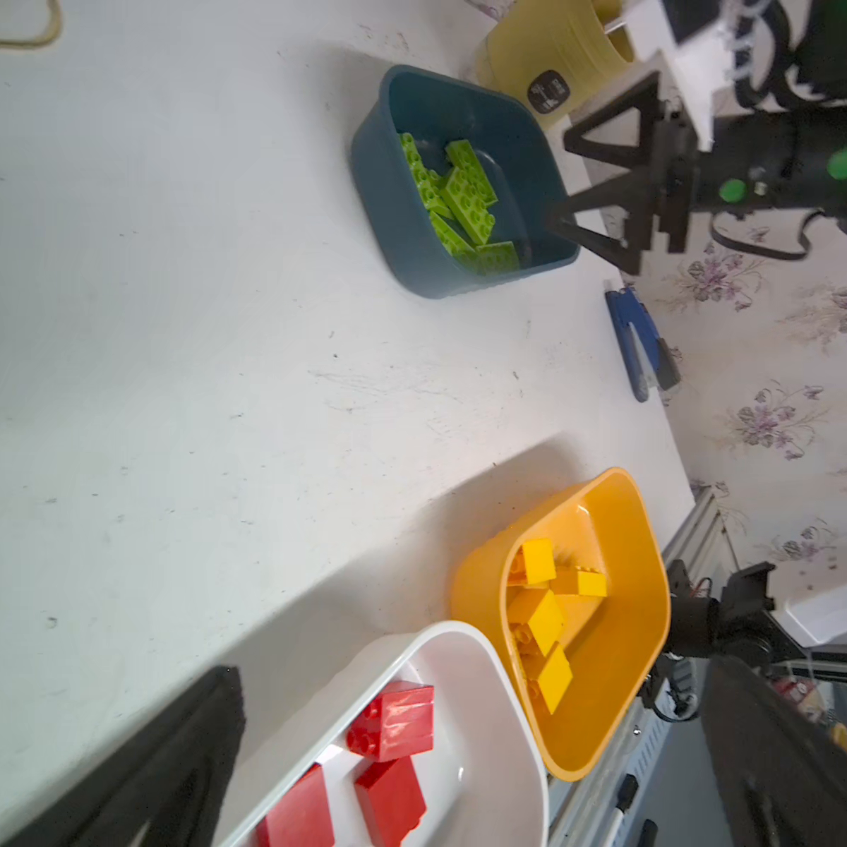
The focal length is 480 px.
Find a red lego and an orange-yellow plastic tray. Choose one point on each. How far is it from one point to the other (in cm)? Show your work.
Red lego: pixel (385, 786), depth ≈ 27.8 cm
Orange-yellow plastic tray: pixel (592, 519), depth ≈ 50.3 cm
Gap in the image plane ≈ 20.3 cm
Depth gap = 50.3 - 27.8 = 22.5 cm
Total distance = √(gap in the image plane² + depth gap²) = √(20.3² + 22.5²) = 30.3 cm
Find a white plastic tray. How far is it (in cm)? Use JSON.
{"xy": [483, 781], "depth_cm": 32.4}
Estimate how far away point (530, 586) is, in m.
0.41
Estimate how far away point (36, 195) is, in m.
0.23
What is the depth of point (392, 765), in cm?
28.4
